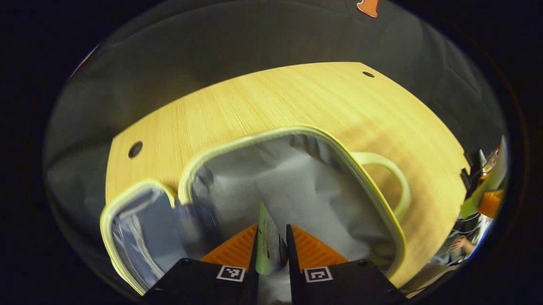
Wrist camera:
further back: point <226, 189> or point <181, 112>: Point <181, 112>
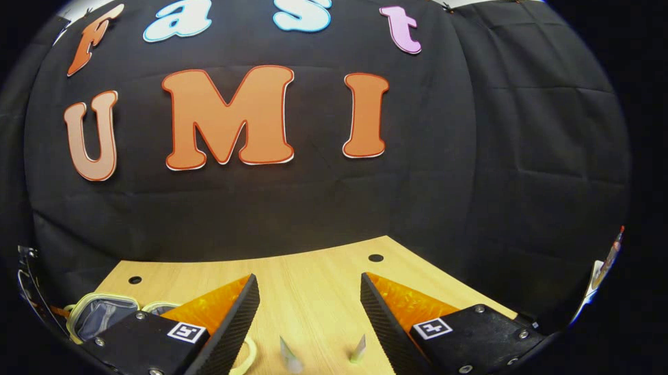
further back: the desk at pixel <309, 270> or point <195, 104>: The desk at pixel <309, 270>
